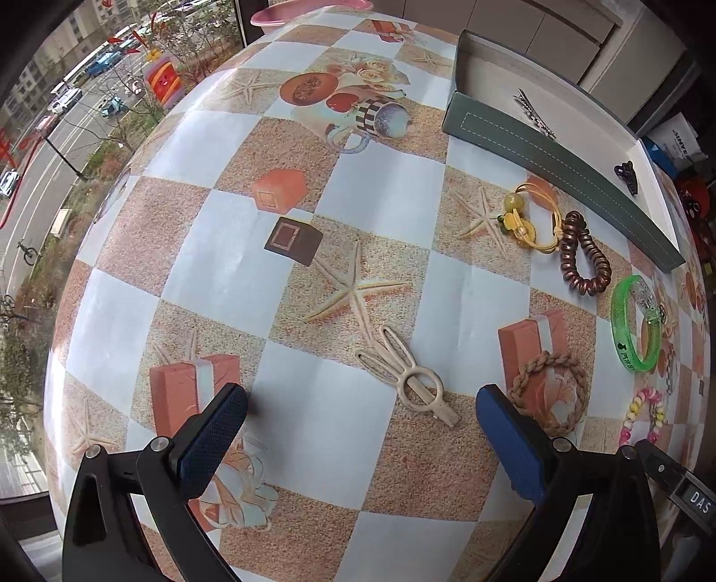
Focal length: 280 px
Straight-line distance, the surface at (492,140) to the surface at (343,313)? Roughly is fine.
16cm
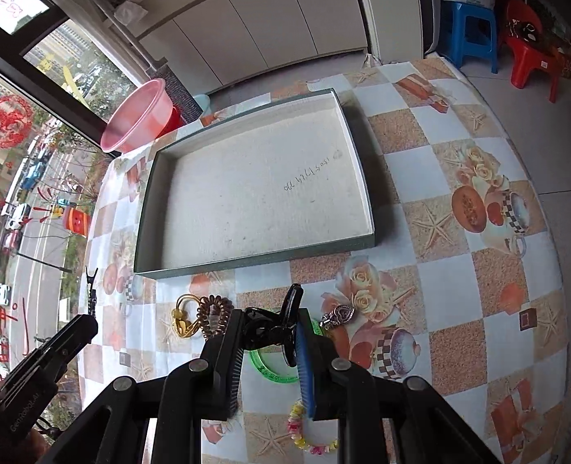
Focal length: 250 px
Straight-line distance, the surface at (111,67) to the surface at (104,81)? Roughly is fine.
10cm
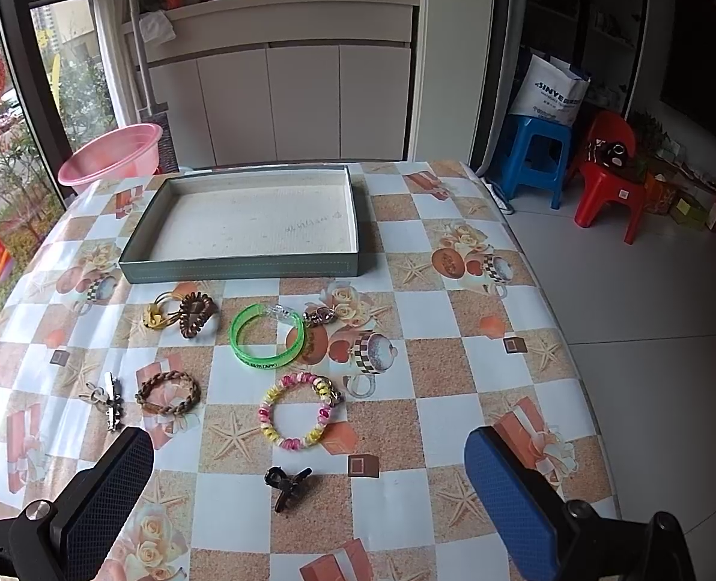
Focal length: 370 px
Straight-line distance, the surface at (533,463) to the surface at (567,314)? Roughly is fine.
114cm
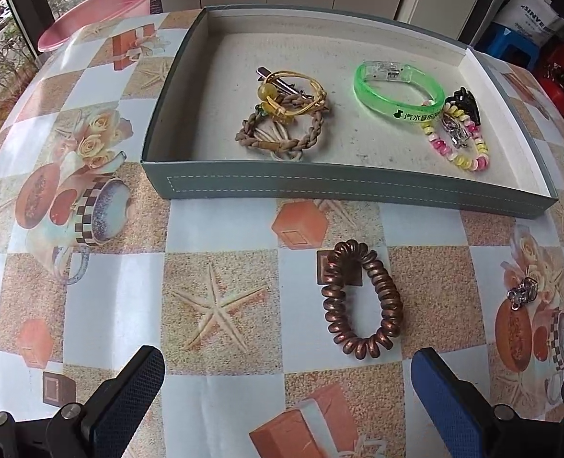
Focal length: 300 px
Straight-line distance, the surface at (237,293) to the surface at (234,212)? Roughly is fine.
5cm
